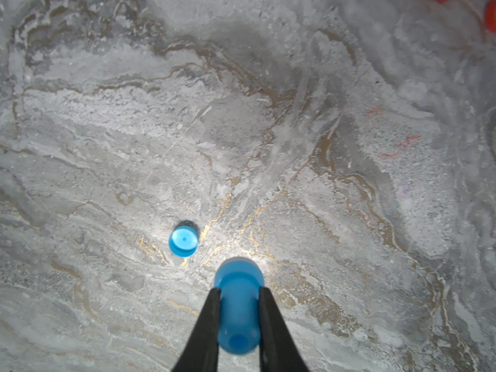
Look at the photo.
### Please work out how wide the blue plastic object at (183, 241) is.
2.5 centimeters

